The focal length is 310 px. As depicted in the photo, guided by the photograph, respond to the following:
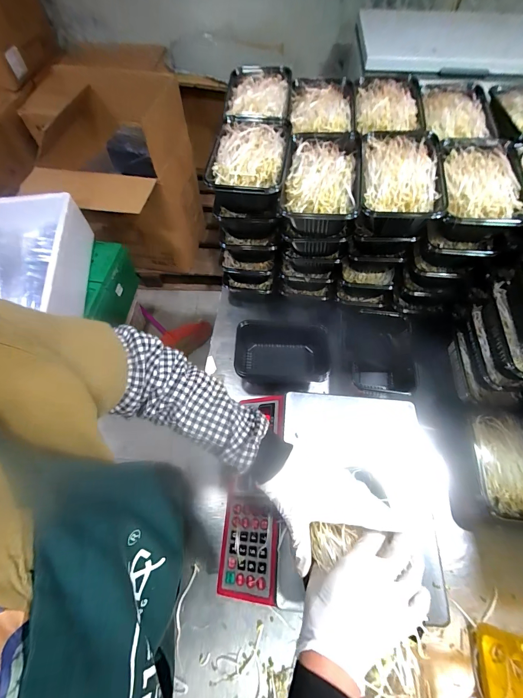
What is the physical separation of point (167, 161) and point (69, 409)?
1.34m

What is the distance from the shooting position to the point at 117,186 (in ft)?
3.87

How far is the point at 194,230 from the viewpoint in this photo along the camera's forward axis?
1.51 meters

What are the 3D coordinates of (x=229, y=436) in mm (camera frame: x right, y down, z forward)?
(-37, 101, 356)

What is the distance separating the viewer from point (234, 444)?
350mm

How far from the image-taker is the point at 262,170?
476 millimetres

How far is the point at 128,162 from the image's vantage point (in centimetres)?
133.8

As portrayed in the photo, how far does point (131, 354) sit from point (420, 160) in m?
0.51

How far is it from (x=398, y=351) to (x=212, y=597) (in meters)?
0.56

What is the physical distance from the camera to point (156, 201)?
1.27m

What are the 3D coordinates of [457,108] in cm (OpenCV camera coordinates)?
(35.1, -43.1, 55.7)

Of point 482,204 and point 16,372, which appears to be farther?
point 482,204

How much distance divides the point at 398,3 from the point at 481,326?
2032mm

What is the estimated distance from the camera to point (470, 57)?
125.6 cm

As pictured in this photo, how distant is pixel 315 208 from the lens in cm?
46.4

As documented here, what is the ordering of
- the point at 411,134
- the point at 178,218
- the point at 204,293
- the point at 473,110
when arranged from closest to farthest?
the point at 411,134
the point at 473,110
the point at 178,218
the point at 204,293

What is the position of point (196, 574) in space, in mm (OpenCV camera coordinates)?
(-104, 360, 497)

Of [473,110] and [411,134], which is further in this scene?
[473,110]

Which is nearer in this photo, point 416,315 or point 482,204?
point 482,204

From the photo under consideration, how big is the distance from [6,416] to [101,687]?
17.1cm

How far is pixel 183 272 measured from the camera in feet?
5.26

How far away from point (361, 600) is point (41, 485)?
0.30 meters

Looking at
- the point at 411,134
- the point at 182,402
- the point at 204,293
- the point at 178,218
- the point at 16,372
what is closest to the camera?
the point at 16,372
